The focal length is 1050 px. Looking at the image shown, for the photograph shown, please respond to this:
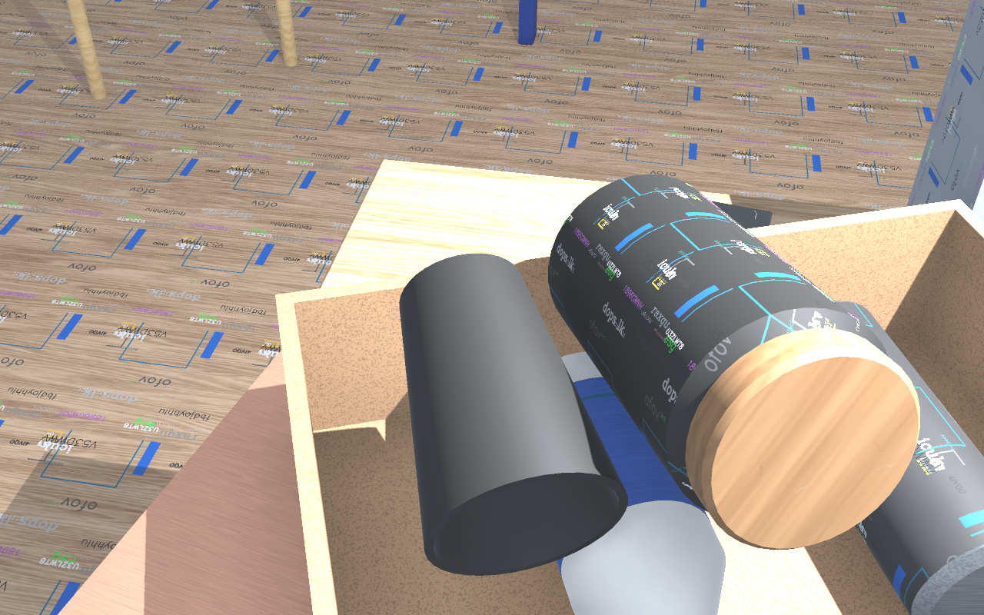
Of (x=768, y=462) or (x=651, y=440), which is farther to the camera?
(x=651, y=440)

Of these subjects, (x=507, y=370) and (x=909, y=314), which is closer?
(x=507, y=370)

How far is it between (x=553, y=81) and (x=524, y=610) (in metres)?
1.813

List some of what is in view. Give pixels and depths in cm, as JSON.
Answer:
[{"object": "cup", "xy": [498, 425], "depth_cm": 31.7}]

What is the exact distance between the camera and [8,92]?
6.779ft

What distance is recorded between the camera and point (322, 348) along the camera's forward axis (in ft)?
1.403

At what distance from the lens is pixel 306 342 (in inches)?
16.68

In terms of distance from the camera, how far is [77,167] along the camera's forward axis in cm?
186.0

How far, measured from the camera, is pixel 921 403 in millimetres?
396

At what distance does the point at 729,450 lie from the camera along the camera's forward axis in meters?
0.283

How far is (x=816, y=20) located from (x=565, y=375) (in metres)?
2.203

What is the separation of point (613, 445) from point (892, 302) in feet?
0.623

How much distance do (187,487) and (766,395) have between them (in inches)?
10.15

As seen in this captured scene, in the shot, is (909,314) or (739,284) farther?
(909,314)

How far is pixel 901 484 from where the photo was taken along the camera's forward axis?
0.374 metres

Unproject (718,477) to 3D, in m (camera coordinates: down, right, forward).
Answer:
(0.046, 0.062, 0.286)

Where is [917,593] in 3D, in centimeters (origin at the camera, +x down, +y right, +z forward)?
(9.7, 14.4, 35.8)

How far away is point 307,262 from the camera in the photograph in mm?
1650
